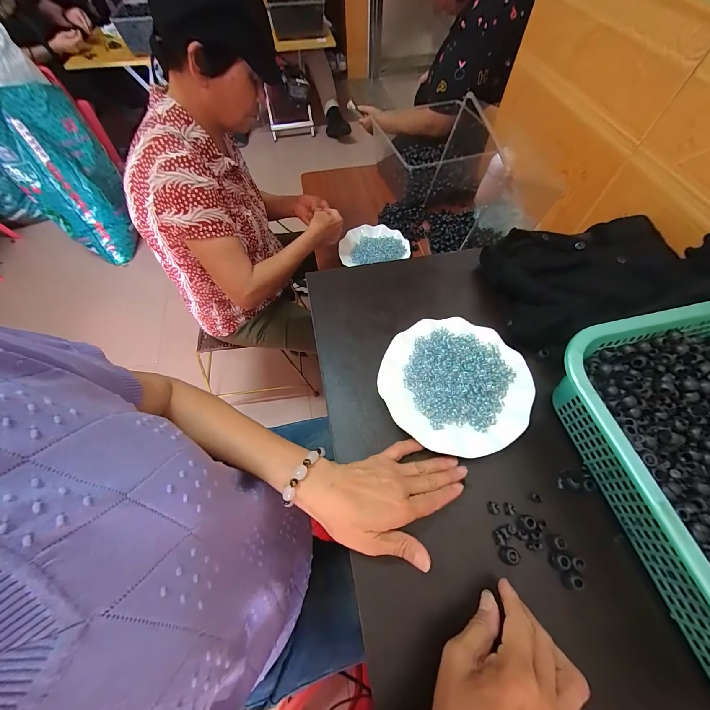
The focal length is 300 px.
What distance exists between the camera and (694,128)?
0.45 m

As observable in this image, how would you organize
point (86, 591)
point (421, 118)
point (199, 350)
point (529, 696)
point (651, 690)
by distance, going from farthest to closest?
point (421, 118)
point (199, 350)
point (651, 690)
point (529, 696)
point (86, 591)

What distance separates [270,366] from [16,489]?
952 mm

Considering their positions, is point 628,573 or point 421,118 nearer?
point 628,573

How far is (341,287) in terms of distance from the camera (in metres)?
0.49

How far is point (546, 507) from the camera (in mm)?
337

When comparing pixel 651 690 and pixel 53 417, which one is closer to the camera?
pixel 53 417

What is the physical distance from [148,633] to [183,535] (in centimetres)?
4.8

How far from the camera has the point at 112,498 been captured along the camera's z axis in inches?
6.99

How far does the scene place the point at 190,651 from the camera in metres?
0.18

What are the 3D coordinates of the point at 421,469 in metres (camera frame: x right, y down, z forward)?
(0.074, 0.127, 0.338)

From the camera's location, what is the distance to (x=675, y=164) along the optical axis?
48.0 cm

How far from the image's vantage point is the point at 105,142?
1604mm

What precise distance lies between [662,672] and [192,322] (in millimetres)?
2203

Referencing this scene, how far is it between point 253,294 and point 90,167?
1243 mm

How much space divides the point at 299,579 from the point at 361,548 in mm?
154

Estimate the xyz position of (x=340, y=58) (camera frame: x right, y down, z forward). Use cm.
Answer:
(-10.2, -208.3, 214.3)

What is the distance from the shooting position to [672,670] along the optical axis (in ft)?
0.92

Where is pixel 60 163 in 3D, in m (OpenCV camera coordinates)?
(-1.121, -0.731, 1.162)

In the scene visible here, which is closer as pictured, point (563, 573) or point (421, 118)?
point (563, 573)

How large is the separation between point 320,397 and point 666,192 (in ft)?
3.32

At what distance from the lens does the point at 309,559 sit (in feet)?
1.29

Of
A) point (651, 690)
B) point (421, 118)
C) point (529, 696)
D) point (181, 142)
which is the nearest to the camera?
point (529, 696)
